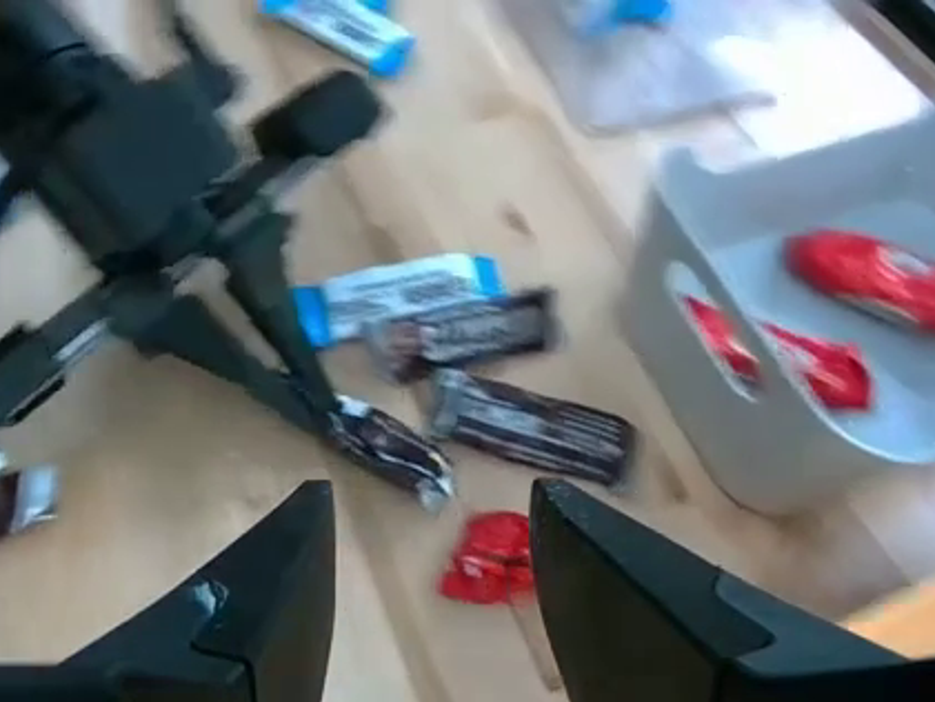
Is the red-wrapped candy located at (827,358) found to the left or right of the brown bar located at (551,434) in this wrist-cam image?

right

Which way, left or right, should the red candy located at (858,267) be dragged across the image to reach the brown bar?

left

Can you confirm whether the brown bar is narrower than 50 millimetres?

Yes.

